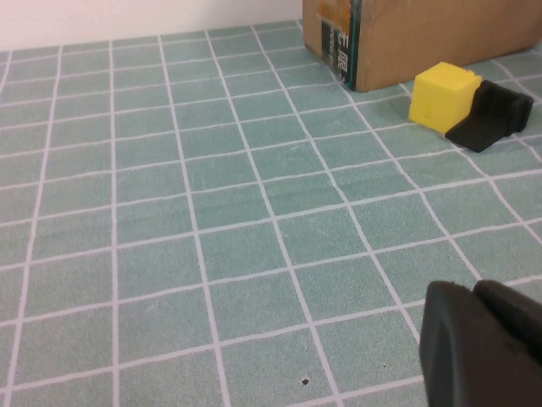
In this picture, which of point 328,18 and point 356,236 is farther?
point 328,18

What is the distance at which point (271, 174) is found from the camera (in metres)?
0.368

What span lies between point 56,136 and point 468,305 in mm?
405

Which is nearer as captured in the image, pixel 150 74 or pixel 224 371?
pixel 224 371

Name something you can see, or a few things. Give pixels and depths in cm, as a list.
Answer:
- yellow block (443,97): 38.1 cm

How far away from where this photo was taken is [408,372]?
24.0 centimetres

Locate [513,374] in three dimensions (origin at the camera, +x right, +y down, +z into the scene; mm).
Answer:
(32, 21, 66)

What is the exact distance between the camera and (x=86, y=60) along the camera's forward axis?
54.5 cm

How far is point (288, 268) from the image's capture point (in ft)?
0.970

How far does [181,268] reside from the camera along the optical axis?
30.2 centimetres

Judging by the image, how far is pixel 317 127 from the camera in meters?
0.412

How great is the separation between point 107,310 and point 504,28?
1.384 feet

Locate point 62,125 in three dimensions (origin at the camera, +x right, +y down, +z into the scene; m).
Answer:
(-0.177, -0.073, 0.444)

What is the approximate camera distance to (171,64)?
52.5cm

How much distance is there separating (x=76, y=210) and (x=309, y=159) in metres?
0.168

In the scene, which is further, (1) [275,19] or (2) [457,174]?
(1) [275,19]

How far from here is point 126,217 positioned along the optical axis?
34.2 centimetres

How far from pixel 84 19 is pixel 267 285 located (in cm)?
42.3
